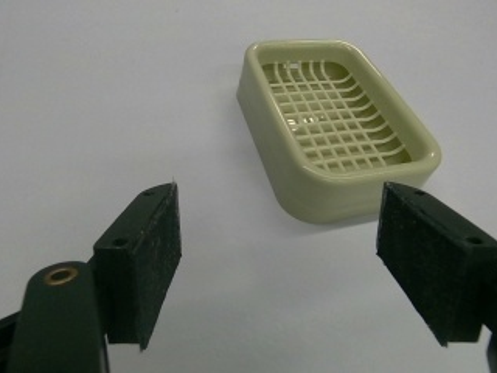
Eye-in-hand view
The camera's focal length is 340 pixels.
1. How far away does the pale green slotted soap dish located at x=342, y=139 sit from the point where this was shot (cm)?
About 19.8cm.
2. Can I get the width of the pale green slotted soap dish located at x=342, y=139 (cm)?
Somewhere near 9.2cm.
